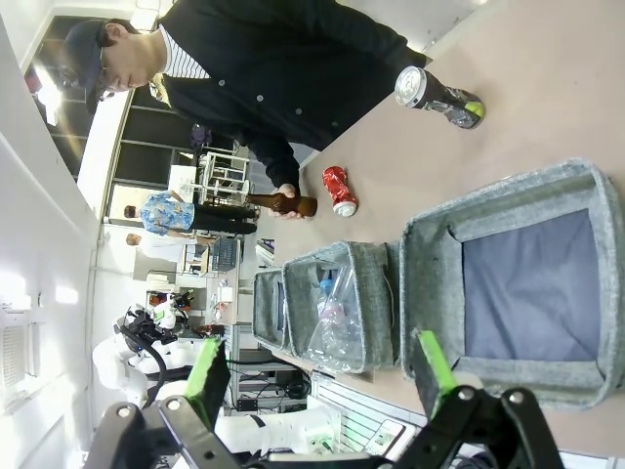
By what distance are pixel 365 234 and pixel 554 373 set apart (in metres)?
0.466

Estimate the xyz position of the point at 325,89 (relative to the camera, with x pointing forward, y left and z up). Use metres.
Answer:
(0.766, -0.029, 0.354)

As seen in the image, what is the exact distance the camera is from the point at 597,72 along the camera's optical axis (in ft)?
0.895

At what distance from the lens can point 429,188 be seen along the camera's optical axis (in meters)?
0.552

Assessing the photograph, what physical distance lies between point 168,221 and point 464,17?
366.1 cm

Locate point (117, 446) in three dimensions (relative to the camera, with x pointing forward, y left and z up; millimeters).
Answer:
(76, 54, -56)

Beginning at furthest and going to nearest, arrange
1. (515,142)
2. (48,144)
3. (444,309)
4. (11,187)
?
(48,144) > (11,187) > (444,309) > (515,142)

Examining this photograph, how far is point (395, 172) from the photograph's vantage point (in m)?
0.640

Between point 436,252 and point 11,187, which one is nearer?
point 436,252

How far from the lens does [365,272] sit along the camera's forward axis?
0.551 m

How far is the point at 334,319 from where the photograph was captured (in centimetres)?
71.9

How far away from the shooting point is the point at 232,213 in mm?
4511

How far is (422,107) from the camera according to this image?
0.420 m

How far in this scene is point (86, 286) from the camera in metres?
4.303

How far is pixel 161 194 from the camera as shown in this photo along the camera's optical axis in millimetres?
3999

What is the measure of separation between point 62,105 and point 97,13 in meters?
1.742

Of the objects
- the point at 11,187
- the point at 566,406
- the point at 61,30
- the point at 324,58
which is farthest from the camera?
the point at 61,30

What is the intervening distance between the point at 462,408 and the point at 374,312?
18.04 inches

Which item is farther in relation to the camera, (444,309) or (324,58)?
(324,58)

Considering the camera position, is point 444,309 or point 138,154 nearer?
point 444,309

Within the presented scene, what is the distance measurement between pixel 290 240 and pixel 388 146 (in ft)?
1.741

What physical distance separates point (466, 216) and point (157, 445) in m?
0.436

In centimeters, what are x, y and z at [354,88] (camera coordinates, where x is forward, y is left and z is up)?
(77.6, -9.7, 36.3)
